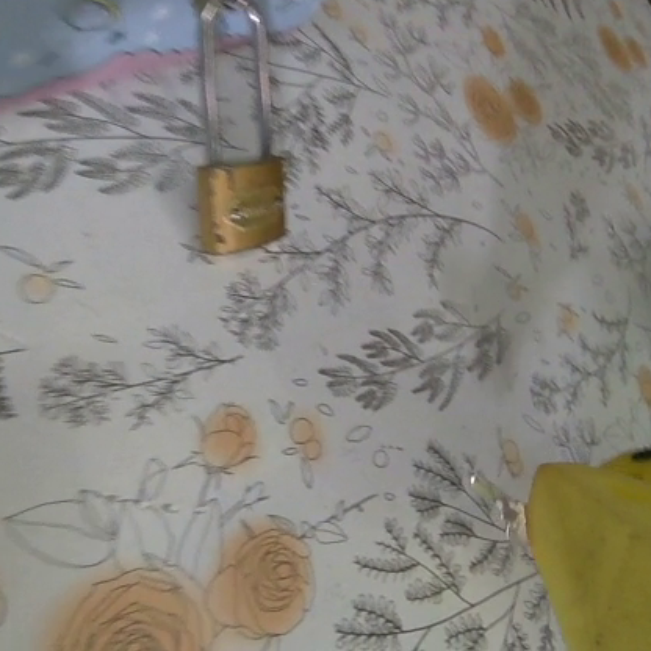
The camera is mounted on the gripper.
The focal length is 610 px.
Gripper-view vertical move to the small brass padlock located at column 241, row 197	up
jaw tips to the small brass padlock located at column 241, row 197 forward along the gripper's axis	9.9 cm
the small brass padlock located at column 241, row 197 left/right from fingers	left 0.2 cm
